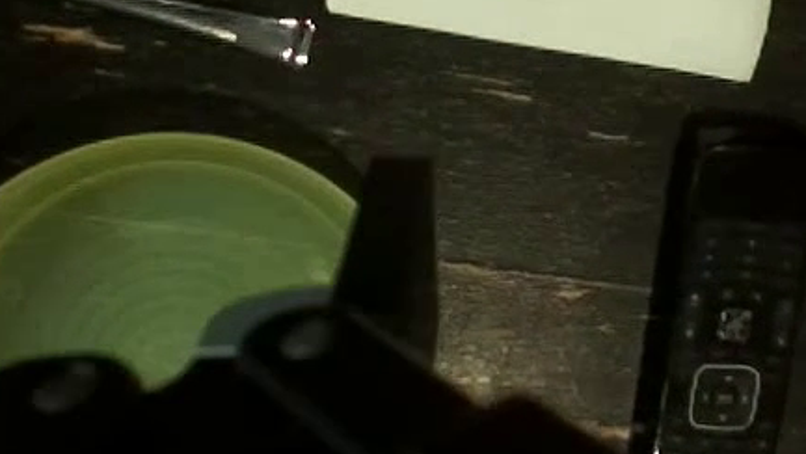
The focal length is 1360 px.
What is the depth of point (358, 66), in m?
0.50
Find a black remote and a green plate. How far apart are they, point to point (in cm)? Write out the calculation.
Black remote: pixel (736, 242), depth: about 52.3 cm
Green plate: pixel (147, 229), depth: about 49.4 cm
Offset across the image: about 21.7 cm
Depth offset = 52.3 - 49.4 = 2.9 cm
Straight-line distance = sqrt(offset across the image^2 + depth offset^2) = sqrt(21.7^2 + 2.9^2) = 21.9 cm
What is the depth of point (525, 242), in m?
0.52
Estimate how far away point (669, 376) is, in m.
0.53
